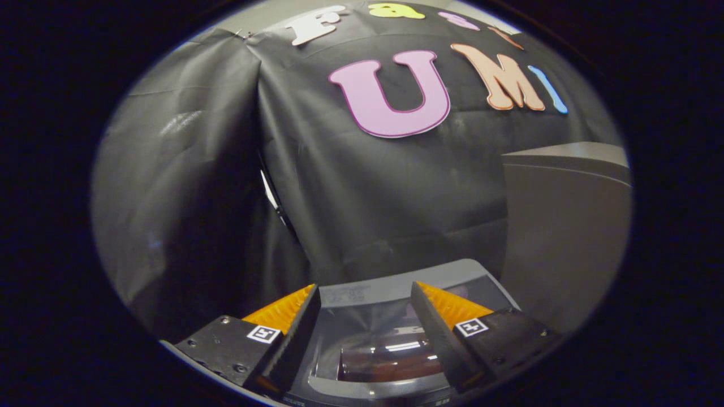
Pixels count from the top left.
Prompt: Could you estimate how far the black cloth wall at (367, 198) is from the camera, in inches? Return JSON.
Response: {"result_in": 13.4}

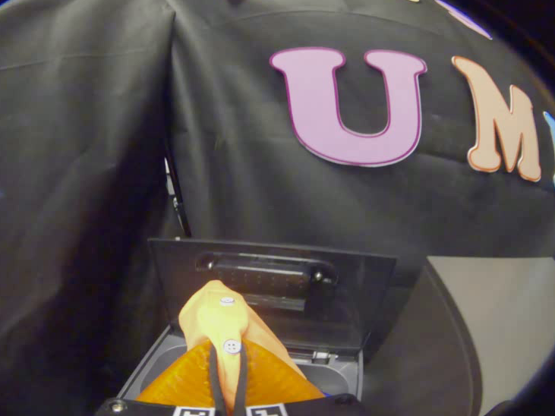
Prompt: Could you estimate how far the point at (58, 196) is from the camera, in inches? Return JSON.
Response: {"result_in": 9.5}

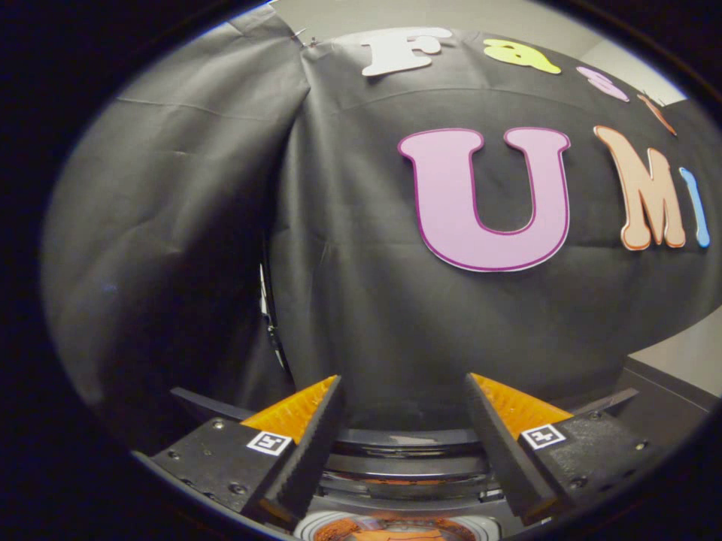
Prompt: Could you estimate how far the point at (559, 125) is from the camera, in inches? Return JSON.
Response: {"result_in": 9.9}

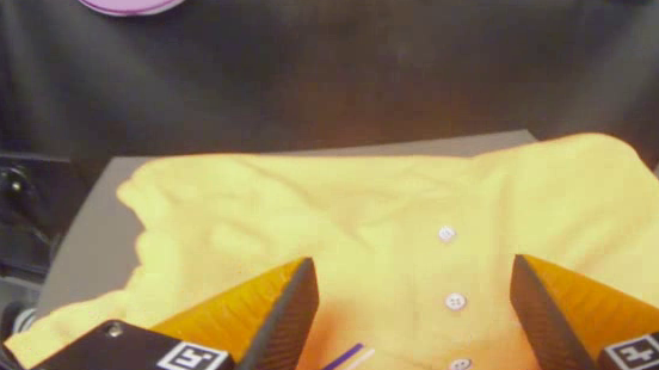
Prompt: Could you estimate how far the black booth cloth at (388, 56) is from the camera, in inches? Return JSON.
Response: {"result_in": 20.5}

